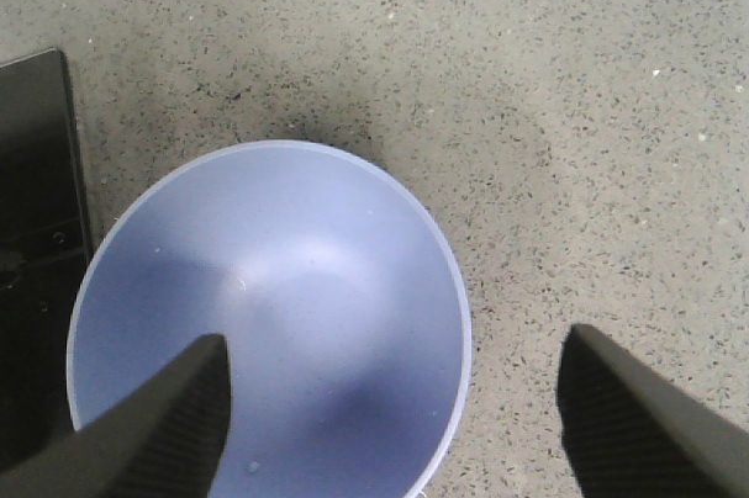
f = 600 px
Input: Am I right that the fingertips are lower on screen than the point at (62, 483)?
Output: No.
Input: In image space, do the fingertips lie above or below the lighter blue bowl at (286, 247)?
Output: The fingertips appear below the lighter blue bowl at (286, 247) in the frame.
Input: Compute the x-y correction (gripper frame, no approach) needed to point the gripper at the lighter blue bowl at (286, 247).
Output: Move the gripper 2.0 inches to the left and 1.8 inches down.
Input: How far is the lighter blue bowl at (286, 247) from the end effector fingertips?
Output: I estimate 7.0 inches.
